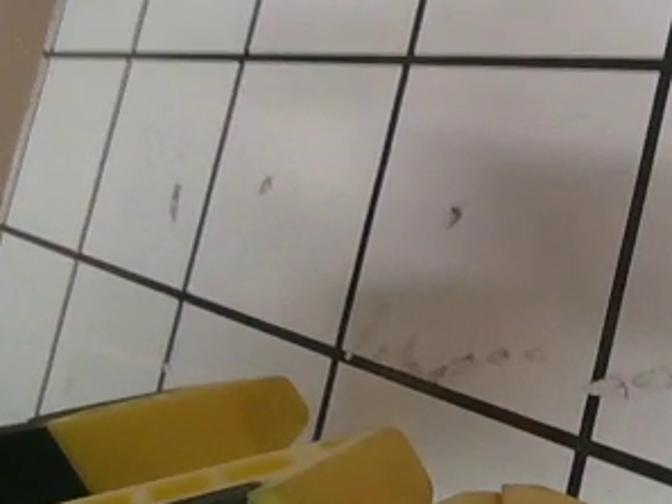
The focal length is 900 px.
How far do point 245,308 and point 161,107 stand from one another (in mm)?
124

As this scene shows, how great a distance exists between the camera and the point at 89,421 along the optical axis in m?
0.237

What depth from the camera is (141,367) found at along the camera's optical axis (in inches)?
15.31

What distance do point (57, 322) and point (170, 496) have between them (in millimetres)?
338

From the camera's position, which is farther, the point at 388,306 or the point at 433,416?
the point at 388,306

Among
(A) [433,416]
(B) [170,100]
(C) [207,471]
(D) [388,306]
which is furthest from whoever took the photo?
(B) [170,100]

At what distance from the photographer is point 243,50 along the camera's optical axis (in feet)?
1.232

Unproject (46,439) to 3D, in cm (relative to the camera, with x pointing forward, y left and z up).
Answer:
(23.4, 7.0, -4.6)

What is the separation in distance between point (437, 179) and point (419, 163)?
11 mm

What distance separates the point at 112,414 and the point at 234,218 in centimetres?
13.2

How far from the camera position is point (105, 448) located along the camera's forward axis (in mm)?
236

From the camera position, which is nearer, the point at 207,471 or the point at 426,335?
the point at 207,471

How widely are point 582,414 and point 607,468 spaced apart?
0.015 m

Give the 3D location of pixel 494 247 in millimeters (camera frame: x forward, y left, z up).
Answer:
(254, -46, 1)

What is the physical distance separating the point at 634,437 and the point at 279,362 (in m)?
0.143

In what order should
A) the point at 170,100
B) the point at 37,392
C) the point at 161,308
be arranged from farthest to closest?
1. the point at 37,392
2. the point at 170,100
3. the point at 161,308

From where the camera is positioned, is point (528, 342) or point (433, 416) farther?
point (433, 416)

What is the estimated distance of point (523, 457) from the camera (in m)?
0.234

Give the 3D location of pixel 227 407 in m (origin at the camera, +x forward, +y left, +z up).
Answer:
(0.245, 0.028, -0.041)

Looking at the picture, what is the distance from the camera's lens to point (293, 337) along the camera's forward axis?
1.039ft

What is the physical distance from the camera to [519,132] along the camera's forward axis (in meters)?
0.254

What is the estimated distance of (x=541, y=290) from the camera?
0.239 metres

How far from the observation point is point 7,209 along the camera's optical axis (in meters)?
0.529
